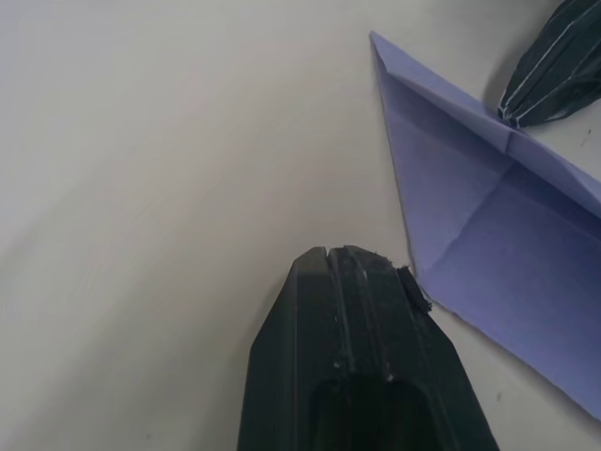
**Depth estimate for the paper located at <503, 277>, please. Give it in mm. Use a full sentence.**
The z-distance from the camera to the paper located at <503, 277> is 97 mm.

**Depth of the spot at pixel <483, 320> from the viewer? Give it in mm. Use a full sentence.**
The spot at pixel <483, 320> sits 90 mm from the camera.

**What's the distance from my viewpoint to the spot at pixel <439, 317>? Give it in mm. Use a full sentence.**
The depth of the spot at pixel <439, 317> is 88 mm.

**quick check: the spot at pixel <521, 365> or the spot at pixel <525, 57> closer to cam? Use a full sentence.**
For the spot at pixel <521, 365> versus the spot at pixel <525, 57>, closer to the camera is the spot at pixel <521, 365>.

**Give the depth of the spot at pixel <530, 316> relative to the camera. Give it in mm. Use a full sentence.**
The spot at pixel <530, 316> sits 92 mm from the camera.

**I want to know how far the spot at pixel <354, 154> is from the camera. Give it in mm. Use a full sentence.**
The depth of the spot at pixel <354, 154> is 115 mm.

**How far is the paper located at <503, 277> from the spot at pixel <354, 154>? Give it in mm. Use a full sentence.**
The straight-line distance between the paper located at <503, 277> and the spot at pixel <354, 154> is 52 mm.

